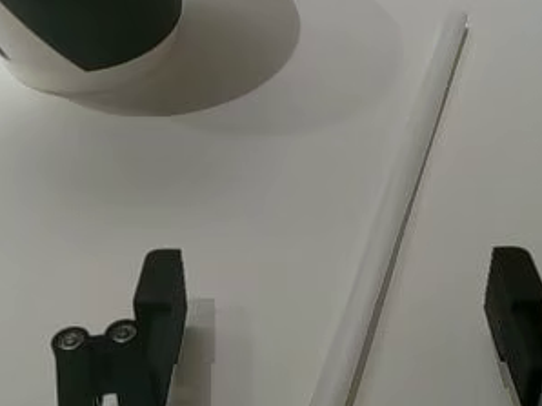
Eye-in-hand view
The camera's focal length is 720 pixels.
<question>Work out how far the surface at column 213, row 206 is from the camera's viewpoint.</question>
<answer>It's 8.1 inches away.</answer>
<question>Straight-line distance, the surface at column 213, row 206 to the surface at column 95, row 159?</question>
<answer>Roughly 1.6 inches in a straight line.</answer>
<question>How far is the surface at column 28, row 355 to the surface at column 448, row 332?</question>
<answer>I get 4.1 inches.</answer>
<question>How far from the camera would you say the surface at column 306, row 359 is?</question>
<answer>It's about 7.0 inches away.</answer>
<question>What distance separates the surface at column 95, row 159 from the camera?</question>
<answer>Looks like 8.6 inches.</answer>
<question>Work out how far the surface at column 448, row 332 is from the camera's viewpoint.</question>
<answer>7.2 inches, roughly.</answer>
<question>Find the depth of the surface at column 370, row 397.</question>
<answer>The depth is 6.7 inches.</answer>
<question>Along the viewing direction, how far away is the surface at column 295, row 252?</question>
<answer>It's roughly 7.8 inches from the lens.</answer>
